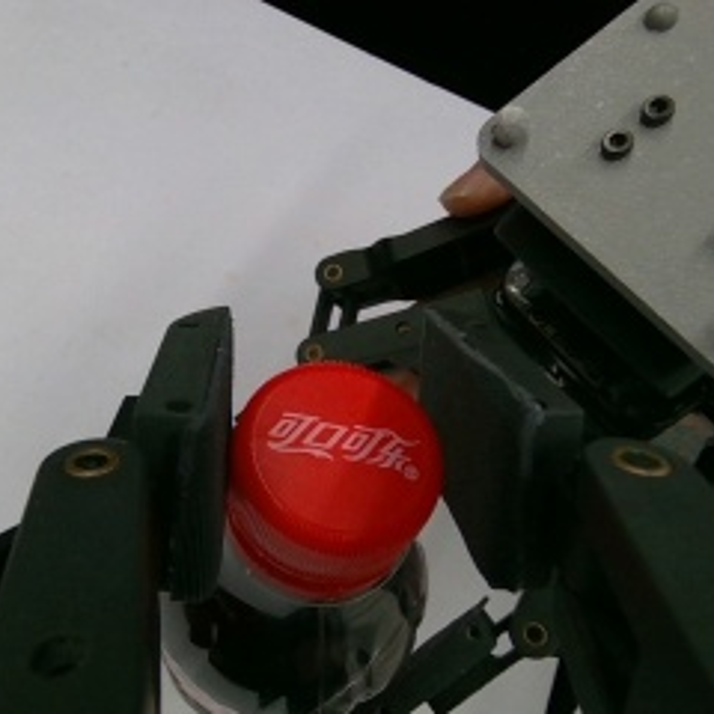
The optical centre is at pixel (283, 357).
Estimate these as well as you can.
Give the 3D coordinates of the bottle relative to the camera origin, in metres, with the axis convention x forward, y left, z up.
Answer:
(0.121, -0.002, -0.055)
